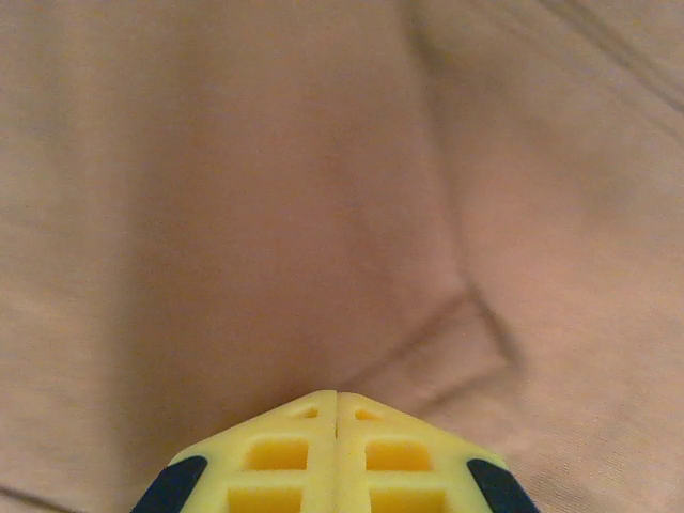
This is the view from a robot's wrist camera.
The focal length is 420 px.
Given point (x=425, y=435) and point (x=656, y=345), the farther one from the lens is point (x=656, y=345).
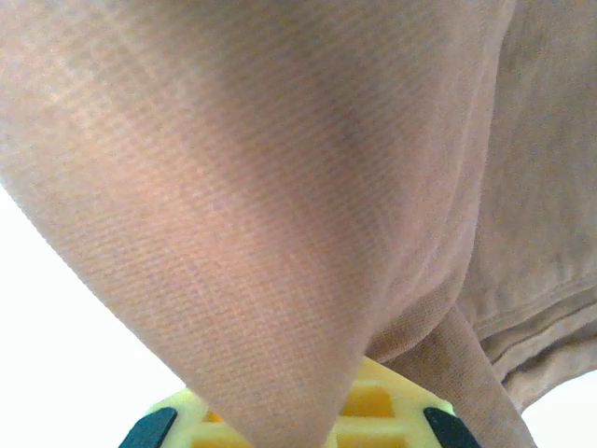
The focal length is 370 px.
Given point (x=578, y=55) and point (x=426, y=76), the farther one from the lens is point (x=578, y=55).
